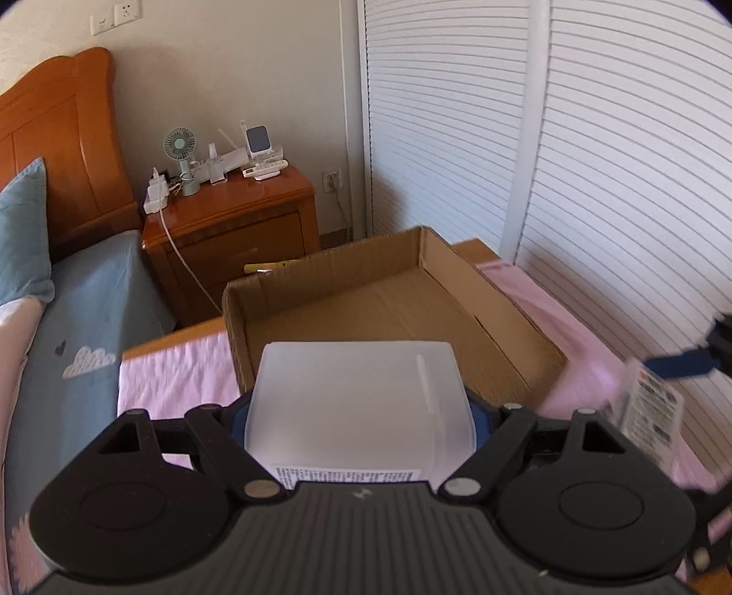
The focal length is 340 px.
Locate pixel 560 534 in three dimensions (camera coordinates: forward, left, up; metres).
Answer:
(0.041, -0.034, -0.039)

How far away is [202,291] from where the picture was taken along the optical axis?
86.4 cm

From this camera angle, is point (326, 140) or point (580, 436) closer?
point (580, 436)

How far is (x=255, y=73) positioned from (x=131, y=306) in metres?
0.83

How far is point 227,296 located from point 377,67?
0.99 m

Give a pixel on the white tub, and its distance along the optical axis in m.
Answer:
(361,403), 0.109 m

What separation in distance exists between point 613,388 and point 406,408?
0.32m

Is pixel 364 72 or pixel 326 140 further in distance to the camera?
pixel 326 140

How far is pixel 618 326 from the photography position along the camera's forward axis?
0.47 metres

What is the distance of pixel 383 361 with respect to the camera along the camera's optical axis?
118 mm

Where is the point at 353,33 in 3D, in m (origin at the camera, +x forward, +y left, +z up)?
(0.901, 0.028, 0.948)

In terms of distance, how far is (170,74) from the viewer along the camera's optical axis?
0.75 meters

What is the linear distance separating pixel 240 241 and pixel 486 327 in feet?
2.27

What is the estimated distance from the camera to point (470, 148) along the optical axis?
0.72m

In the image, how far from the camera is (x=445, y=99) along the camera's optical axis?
71.4 cm

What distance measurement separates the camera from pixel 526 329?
0.916ft

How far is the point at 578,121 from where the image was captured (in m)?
0.41

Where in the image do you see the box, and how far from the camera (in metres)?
(457, 311), 0.373 metres

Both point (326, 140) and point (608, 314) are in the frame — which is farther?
point (326, 140)
